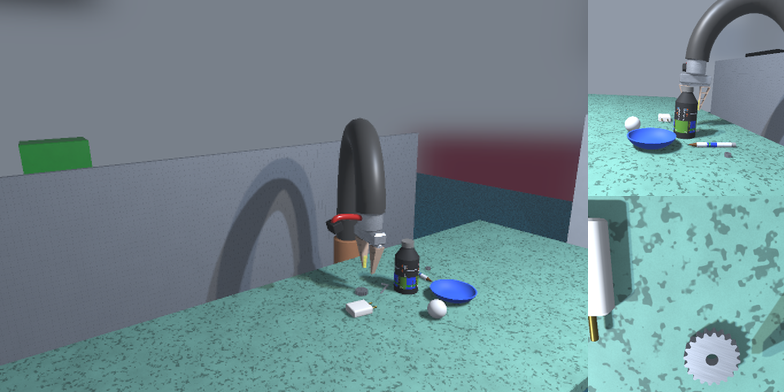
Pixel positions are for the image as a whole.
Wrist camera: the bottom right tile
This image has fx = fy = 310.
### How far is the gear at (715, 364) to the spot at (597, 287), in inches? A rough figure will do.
3 inches

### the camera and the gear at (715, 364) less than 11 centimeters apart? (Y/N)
N

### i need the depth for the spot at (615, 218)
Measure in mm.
171 millimeters

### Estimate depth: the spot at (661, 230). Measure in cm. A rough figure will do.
17 centimeters

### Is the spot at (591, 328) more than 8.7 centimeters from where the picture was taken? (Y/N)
Y

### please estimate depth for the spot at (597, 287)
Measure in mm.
161 millimeters

